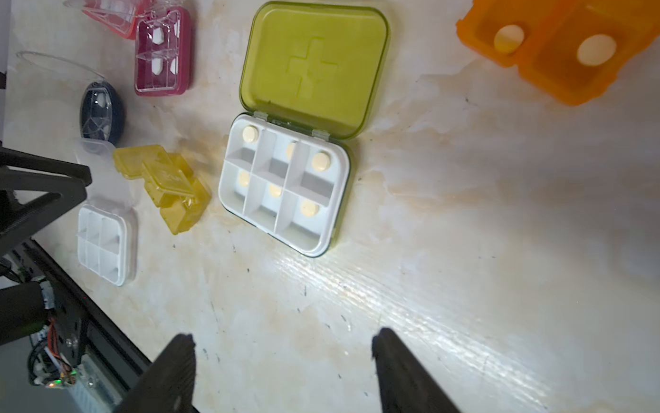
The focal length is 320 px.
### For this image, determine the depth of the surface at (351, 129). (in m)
0.195 meters

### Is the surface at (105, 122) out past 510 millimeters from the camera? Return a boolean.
false

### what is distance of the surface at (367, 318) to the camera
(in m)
0.207 meters

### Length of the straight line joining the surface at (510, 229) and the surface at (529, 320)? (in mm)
40 millimeters

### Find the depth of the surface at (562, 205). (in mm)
160 millimeters

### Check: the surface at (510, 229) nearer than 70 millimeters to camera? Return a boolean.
false

